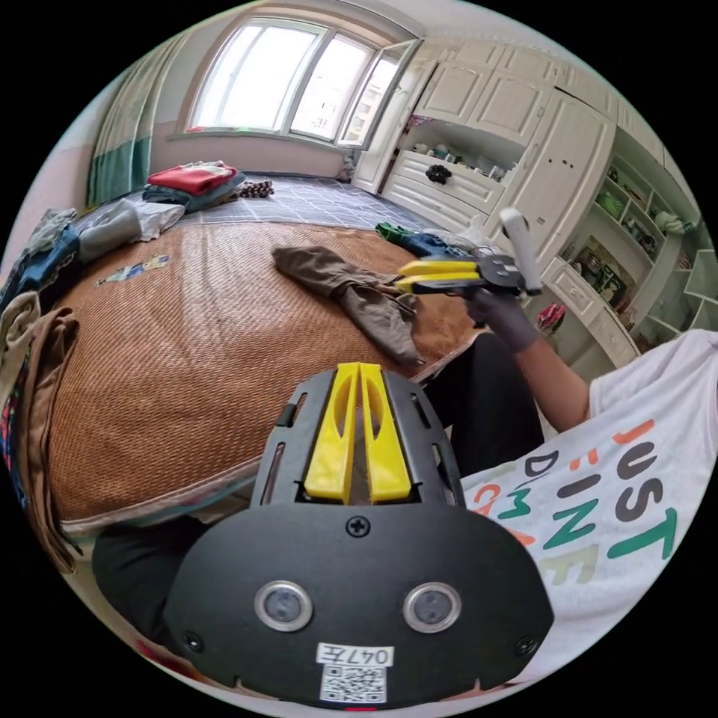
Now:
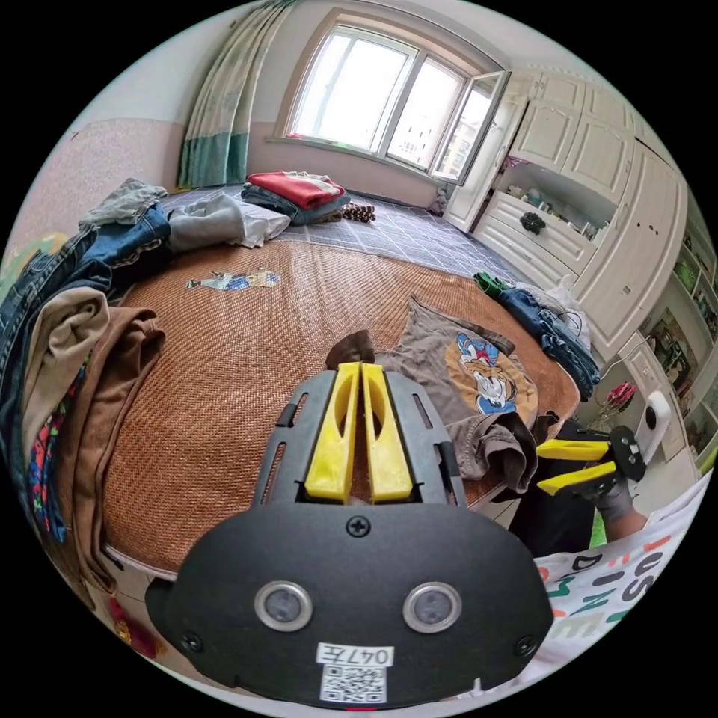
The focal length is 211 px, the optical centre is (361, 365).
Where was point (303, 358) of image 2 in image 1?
[181, 310]
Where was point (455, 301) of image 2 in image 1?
[349, 249]
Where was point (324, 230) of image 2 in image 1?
[219, 211]
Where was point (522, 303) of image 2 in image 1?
[426, 244]
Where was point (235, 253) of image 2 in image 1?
[135, 248]
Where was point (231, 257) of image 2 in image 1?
[131, 253]
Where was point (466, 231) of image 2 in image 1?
[374, 192]
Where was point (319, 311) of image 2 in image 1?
[201, 274]
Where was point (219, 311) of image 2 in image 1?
[119, 295]
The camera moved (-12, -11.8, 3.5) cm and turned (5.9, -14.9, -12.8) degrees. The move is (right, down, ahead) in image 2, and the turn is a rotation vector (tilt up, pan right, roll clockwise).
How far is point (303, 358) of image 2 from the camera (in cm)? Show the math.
Same point in image 1: (181, 310)
Lens distortion: too large to triangulate
Depth ≈ 35.5 cm
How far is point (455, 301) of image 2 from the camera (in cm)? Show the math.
Same point in image 1: (349, 249)
Lens distortion: too large to triangulate
Depth ≈ 76.4 cm
